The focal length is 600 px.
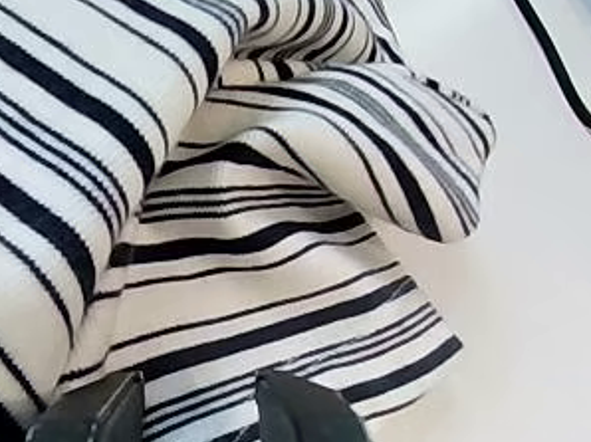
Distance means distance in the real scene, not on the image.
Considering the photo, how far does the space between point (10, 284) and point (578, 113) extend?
1.050 feet

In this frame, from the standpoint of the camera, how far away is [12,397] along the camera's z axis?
0.258 ft

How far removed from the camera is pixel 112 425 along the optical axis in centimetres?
7.0

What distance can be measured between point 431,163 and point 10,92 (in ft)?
0.335

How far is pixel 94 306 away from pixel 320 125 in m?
0.070

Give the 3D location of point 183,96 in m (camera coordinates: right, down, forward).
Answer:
(-0.022, -0.024, 0.125)

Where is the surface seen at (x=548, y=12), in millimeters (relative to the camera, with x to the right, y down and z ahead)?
(135, -109, 384)

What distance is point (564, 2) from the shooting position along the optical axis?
417 millimetres

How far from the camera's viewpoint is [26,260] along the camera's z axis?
86 millimetres

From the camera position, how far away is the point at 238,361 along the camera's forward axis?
11.9cm

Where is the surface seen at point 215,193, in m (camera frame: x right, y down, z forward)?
(-0.017, -0.006, 0.132)

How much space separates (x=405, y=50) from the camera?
0.237 metres

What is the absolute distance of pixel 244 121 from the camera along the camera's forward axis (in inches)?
5.70

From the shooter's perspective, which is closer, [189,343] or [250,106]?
[189,343]

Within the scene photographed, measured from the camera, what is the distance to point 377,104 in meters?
0.165

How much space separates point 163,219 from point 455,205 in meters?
0.079

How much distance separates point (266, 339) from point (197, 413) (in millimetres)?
26

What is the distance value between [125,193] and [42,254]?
2.1cm

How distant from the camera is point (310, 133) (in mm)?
145

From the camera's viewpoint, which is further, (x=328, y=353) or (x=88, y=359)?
(x=328, y=353)
